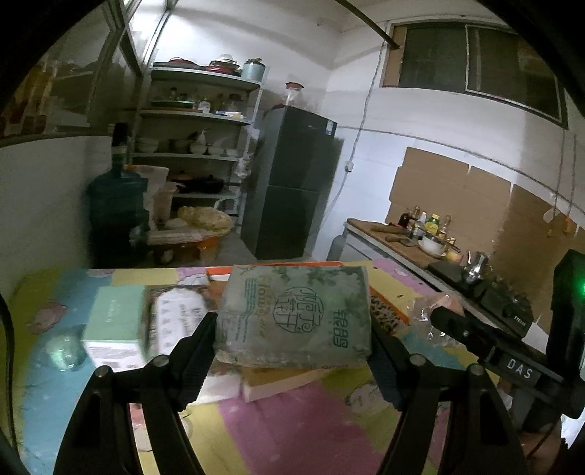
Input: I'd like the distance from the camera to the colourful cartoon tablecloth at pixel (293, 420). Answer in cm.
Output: 18.9 centimetres
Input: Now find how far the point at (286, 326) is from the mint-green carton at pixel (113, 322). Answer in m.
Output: 0.189 metres
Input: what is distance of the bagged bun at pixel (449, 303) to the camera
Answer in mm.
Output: 159 millimetres
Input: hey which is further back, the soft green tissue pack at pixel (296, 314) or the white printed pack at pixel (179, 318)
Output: the white printed pack
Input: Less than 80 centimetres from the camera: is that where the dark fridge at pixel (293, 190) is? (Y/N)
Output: N
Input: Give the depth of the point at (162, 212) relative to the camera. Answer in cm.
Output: 119.7 centimetres
